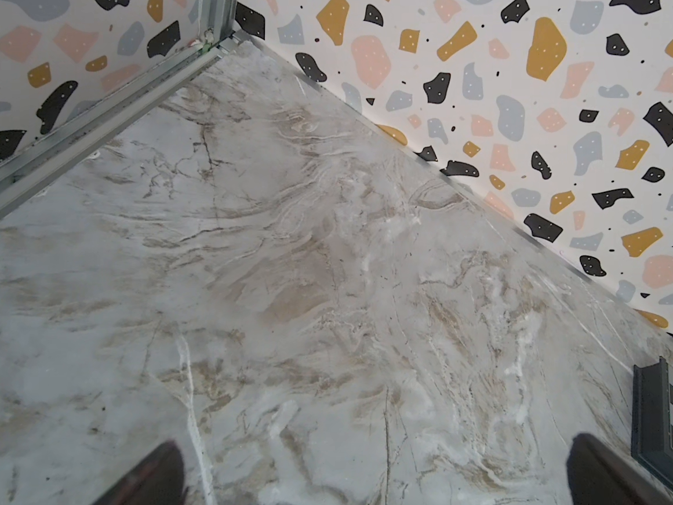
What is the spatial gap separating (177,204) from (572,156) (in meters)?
0.458

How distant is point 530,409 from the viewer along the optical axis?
396mm

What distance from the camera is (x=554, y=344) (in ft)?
1.479

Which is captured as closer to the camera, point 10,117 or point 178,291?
point 178,291

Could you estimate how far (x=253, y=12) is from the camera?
0.512 meters

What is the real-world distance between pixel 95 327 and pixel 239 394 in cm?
11.1

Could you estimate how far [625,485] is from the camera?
0.071 metres

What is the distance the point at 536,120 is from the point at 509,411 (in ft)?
1.042

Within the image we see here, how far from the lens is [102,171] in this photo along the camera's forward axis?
1.162 feet

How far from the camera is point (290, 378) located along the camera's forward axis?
328 mm

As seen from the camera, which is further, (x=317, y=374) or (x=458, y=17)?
(x=458, y=17)

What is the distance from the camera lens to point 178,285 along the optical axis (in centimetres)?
33.2

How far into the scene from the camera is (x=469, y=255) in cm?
47.0

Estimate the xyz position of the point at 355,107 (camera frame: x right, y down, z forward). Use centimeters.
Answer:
(2.9, -18.9, 54.3)

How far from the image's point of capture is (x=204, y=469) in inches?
11.03

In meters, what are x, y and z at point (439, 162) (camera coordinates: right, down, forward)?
(0.150, -0.121, 0.547)

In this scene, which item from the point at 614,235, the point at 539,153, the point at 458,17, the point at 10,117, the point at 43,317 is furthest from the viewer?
the point at 614,235

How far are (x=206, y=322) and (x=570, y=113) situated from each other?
0.446m

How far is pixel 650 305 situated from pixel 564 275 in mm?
179

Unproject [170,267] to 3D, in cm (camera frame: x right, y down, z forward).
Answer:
(-13.4, 1.1, 33.6)

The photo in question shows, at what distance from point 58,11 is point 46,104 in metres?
0.080

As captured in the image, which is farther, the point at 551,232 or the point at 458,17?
the point at 551,232

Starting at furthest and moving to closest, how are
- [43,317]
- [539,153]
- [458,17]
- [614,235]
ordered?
[614,235] > [539,153] > [458,17] > [43,317]
